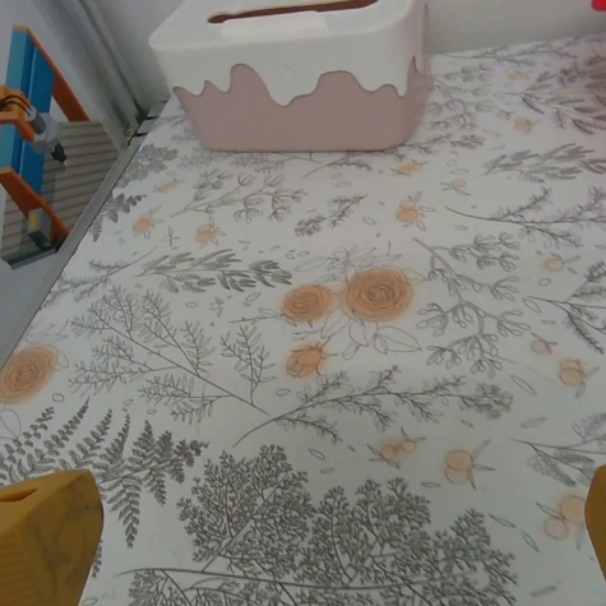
### How far are the pincers' tips from the pale pink bin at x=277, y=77?
309 mm

